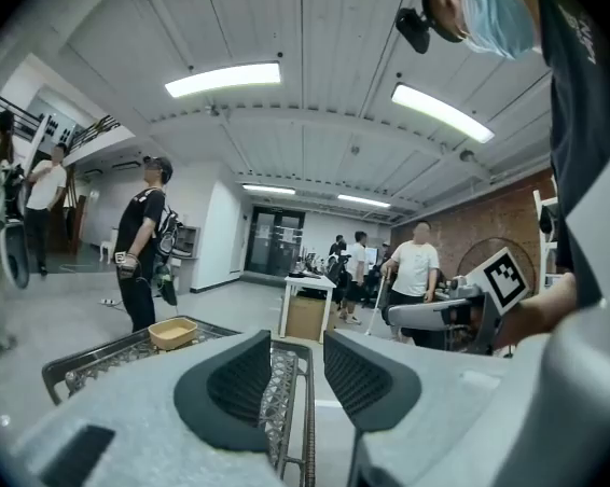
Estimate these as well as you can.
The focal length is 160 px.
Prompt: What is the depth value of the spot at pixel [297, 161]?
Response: The depth is 10.3 feet.

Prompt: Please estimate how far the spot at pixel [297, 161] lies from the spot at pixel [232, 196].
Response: It's about 6.5 feet.

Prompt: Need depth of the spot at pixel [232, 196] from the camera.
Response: It's 13.0 feet away.

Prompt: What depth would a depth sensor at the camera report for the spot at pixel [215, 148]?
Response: Roughly 9.0 feet from the viewpoint.

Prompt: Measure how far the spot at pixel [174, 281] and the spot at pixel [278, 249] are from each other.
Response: It comes to 10.0 feet.

